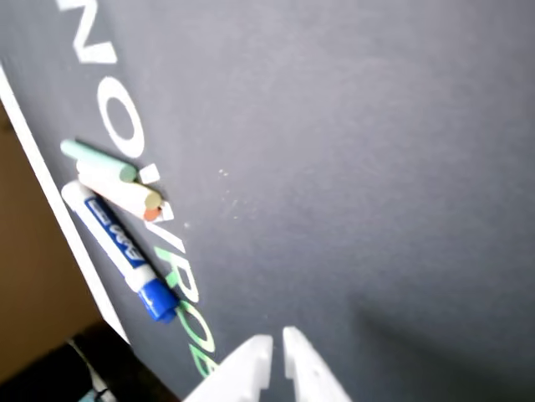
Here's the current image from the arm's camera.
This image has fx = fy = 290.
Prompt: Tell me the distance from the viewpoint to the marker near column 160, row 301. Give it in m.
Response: 0.185m.

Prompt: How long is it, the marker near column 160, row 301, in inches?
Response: 4.7in.

